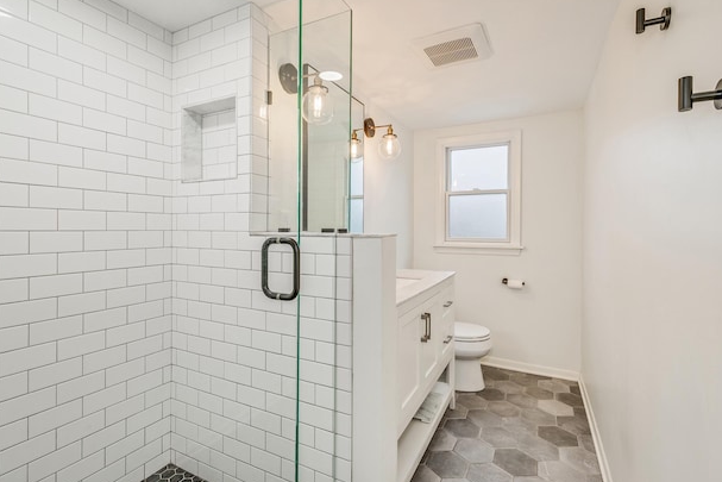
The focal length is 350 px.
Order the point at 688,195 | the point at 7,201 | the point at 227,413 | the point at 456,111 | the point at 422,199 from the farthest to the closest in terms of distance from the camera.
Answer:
the point at 422,199, the point at 456,111, the point at 227,413, the point at 7,201, the point at 688,195

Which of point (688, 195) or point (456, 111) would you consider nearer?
point (688, 195)

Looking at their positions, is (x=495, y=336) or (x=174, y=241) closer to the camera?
(x=174, y=241)

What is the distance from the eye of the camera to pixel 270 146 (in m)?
1.67

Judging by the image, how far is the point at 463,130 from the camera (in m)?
3.43

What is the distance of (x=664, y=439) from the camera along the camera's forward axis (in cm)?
99

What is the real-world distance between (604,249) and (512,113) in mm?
1694

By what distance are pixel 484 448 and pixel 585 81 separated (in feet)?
8.35

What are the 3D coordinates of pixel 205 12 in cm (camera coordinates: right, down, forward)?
(-75, -110, 166)

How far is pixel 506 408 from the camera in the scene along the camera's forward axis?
8.21 ft

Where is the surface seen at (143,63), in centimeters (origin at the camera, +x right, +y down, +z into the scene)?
(-107, -87, 171)

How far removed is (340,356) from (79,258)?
3.96 ft

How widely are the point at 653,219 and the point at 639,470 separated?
2.91 feet

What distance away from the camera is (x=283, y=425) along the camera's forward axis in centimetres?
151

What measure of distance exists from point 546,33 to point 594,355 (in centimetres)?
197

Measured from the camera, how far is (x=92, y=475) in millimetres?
1567

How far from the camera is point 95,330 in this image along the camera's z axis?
5.17 feet

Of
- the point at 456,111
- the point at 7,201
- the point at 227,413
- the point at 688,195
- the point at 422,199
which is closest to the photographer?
the point at 688,195

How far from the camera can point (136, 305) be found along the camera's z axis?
172cm

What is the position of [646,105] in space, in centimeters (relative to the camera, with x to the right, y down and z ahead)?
(101, -48, 119)

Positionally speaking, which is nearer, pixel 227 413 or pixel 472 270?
pixel 227 413

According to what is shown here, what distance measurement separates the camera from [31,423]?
139 centimetres

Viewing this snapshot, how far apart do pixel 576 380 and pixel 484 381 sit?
79 cm
